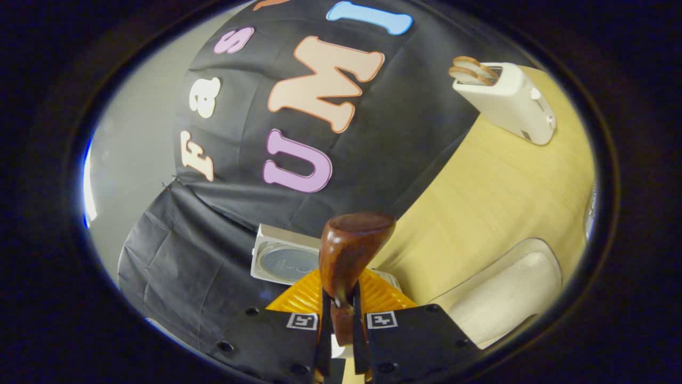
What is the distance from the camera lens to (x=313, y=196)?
68.7 cm

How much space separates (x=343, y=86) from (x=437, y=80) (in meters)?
0.308

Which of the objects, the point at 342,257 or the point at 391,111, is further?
the point at 391,111

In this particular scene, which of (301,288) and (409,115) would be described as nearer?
(301,288)

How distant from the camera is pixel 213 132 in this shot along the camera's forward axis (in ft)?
1.835

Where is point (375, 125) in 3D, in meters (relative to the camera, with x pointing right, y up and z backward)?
(0.113, 0.261, -0.508)

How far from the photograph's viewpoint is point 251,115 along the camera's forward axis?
52.2cm

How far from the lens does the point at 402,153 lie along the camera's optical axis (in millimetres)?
554

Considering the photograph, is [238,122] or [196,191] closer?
[238,122]

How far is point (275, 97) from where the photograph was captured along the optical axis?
1.578 ft

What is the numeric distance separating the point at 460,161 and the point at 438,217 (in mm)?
203

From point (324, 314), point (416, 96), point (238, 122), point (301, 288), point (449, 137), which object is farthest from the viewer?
point (238, 122)

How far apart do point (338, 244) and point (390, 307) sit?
59 mm

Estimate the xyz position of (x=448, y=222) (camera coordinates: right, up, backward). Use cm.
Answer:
(28.3, -7.8, -38.0)

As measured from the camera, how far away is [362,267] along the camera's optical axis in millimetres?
83

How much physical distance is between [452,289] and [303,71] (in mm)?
808

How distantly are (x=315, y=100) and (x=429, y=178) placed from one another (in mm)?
517

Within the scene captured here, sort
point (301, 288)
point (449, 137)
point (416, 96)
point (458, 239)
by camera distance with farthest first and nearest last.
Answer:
1. point (449, 137)
2. point (416, 96)
3. point (458, 239)
4. point (301, 288)

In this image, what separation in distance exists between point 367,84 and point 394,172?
0.360 metres

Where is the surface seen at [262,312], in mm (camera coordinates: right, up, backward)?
(-41, -68, -62)

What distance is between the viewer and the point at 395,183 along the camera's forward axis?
626mm

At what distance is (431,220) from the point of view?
445 millimetres

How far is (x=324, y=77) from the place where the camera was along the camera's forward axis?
426 mm
